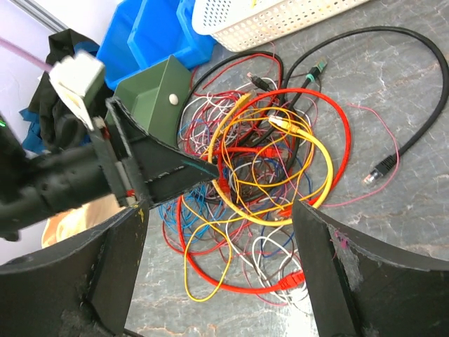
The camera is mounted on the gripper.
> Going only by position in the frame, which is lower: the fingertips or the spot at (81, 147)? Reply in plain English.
In the frame, the fingertips appear lower than the spot at (81, 147).
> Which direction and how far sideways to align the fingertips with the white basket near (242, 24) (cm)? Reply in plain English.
Close to 3.6 centimeters right.
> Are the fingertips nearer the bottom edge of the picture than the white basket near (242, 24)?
Yes.
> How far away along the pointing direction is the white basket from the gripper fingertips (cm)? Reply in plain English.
I'd say 38.2 centimeters.
